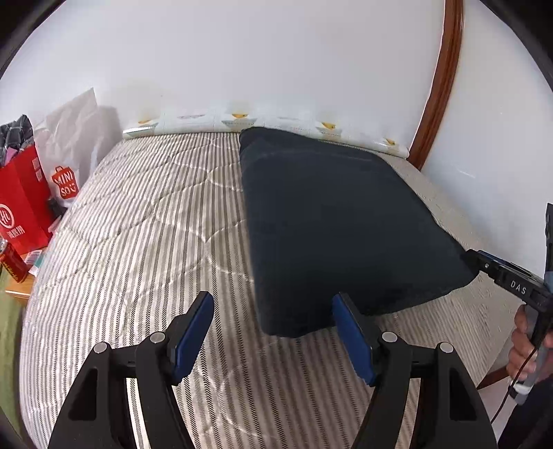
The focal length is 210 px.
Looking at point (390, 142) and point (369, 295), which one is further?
point (390, 142)

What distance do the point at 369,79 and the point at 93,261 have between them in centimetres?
75.1

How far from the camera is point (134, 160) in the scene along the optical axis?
0.330m

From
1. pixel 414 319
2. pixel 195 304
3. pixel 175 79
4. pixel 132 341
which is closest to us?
pixel 195 304

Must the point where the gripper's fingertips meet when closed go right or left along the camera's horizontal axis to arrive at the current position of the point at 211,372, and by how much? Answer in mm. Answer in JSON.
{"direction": "left", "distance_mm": 48}

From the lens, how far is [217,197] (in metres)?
0.285

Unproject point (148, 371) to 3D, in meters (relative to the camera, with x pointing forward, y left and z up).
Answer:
(0.053, 0.043, -0.045)

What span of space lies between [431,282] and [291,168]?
200 mm

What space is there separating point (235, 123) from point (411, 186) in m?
0.461

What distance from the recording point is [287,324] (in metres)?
0.141

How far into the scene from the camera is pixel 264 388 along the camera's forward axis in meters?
0.134

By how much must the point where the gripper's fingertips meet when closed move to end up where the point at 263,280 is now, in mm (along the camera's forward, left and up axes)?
(25, 7, 5)

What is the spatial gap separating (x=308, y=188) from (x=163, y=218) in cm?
17.8

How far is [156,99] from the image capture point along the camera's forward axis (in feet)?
1.265

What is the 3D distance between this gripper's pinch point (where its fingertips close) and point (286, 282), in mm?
22

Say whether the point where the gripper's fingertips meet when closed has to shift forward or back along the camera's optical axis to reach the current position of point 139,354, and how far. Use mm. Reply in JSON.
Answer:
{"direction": "back", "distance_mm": 70}

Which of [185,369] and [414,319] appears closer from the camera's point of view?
[185,369]

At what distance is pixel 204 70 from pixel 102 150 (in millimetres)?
320

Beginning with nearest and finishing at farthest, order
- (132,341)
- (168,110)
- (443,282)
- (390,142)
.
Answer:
(132,341)
(443,282)
(168,110)
(390,142)

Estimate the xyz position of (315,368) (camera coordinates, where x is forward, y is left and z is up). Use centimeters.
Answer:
(15.0, -3.4, -10.5)

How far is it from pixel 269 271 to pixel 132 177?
0.303 m

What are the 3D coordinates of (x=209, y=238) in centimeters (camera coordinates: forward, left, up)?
(23.0, 7.1, 0.2)

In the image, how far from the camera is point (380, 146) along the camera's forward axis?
0.562 meters

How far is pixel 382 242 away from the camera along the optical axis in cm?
17.9

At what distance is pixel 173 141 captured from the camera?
0.401 meters

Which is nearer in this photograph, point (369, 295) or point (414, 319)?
point (369, 295)

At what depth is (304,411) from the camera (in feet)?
0.403
